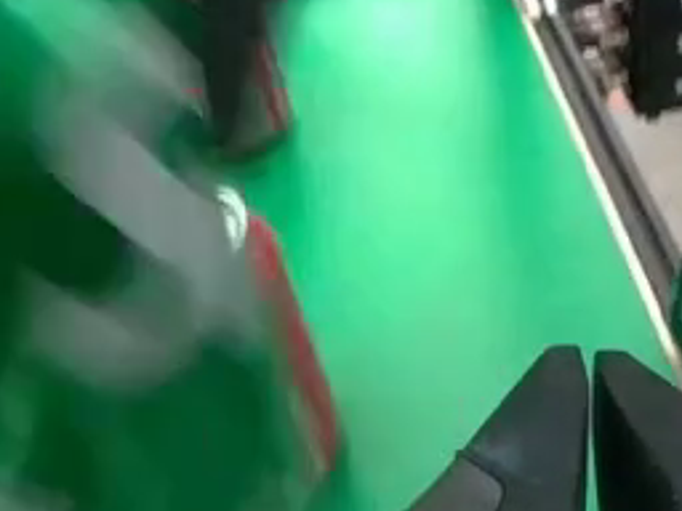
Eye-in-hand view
Query: Tell me the distance from the viewpoint to the spot at (331, 504).
Result: 33.6 cm
Query: I want to know how far the spot at (313, 118) is from the camera.
Result: 52.5 cm
Query: Estimate the camera's range to the spot at (472, 493).
Result: 6.7 cm
Query: For this image, determine the depth of the spot at (414, 264).
Result: 42.0 cm
